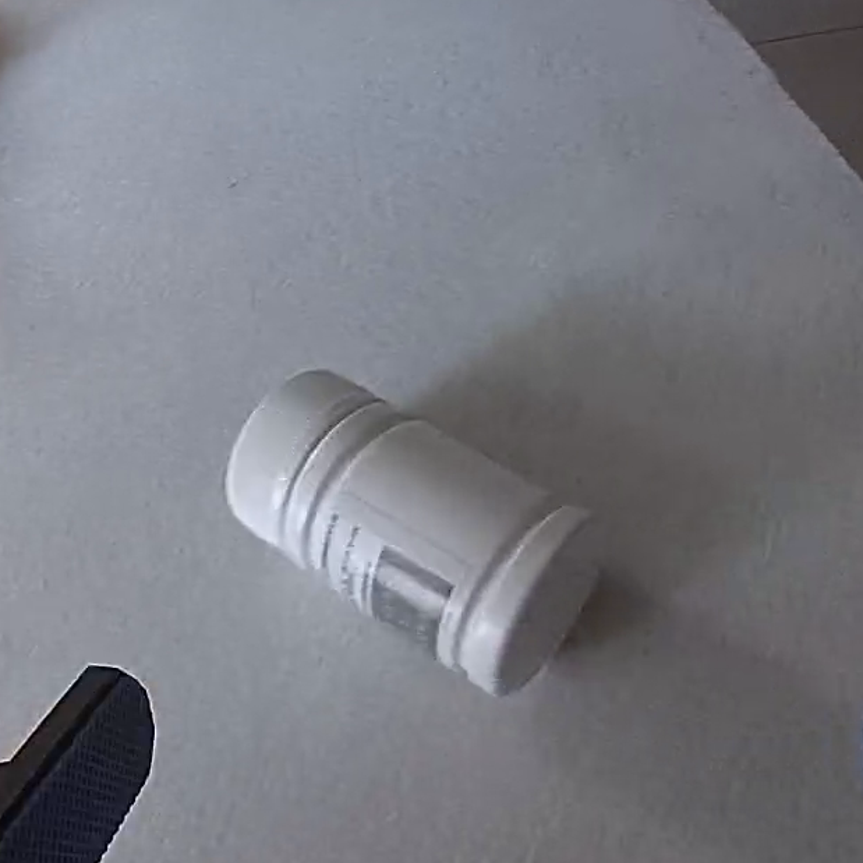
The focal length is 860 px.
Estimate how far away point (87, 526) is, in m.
0.20
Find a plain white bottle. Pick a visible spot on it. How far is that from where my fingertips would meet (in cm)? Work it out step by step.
Where the fingertips would meet: pixel (512, 665), depth: about 12.9 cm
Plain white bottle: pixel (428, 534), depth: about 14.7 cm
Ahead = object depth - fingertip depth = 14.7 - 12.9 = 1.8 cm
Right of the fingertips: about -1.4 cm
Down from the fingertips: about -1.8 cm
Straight-line distance = sqrt(ahead^2 + right^2 + down^2) = sqrt(1.8^2 + (-1.4)^2 + (-1.8)^2) = 2.9 cm
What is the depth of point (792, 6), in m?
1.04
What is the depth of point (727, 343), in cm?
20.2
